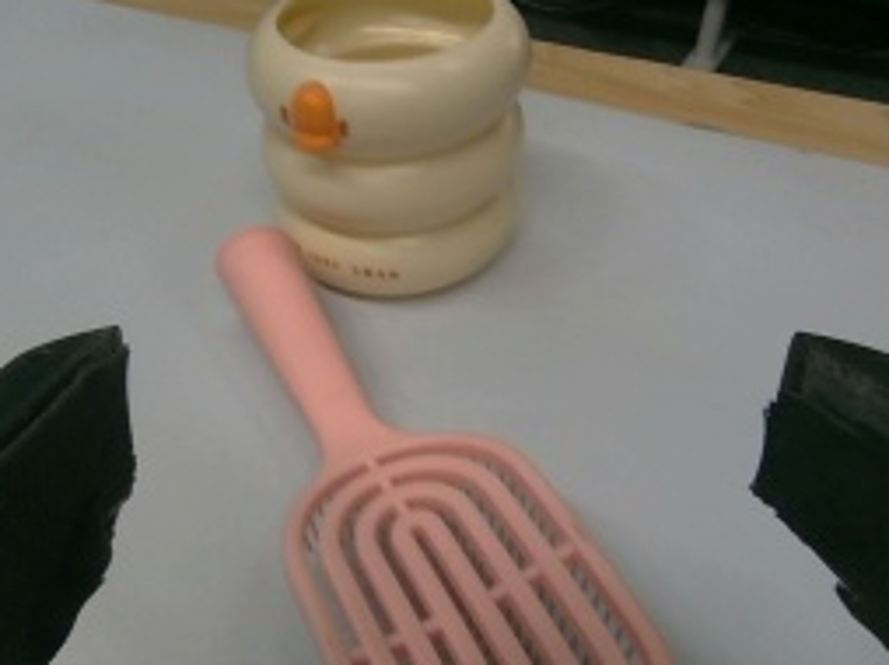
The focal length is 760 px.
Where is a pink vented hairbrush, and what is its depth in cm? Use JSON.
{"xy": [491, 645], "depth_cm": 18.0}
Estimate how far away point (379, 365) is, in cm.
28.4
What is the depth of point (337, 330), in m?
0.30
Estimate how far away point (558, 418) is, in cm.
26.2
